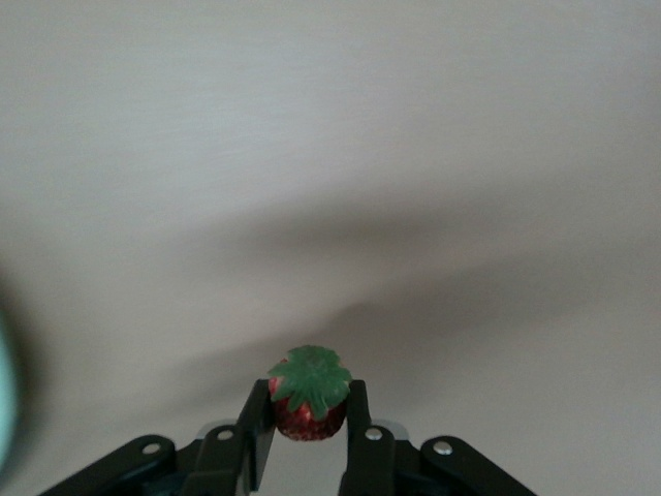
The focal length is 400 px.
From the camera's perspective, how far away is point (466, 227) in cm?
21.1

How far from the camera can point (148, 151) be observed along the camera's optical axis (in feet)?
0.632

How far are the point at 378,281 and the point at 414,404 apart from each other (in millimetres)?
77

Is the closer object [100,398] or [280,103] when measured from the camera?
[280,103]

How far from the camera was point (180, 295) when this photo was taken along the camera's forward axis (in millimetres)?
208

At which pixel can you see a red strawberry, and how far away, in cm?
[311, 385], 14.2 cm

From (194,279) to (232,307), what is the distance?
0.024 metres

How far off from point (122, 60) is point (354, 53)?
0.355 ft

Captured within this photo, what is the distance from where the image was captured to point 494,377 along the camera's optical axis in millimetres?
230

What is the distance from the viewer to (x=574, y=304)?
0.225 m

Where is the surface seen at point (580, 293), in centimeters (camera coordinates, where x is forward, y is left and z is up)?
(22.4, -13.9, -2.3)

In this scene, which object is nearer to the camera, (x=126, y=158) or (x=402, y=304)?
(x=126, y=158)

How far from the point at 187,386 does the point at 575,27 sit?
27.2 cm

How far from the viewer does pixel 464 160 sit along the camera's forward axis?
0.204 m

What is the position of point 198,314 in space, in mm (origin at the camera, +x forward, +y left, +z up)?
(211, 71, -33)

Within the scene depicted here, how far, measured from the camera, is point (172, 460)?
0.359ft

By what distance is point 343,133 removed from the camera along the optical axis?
19.7 centimetres
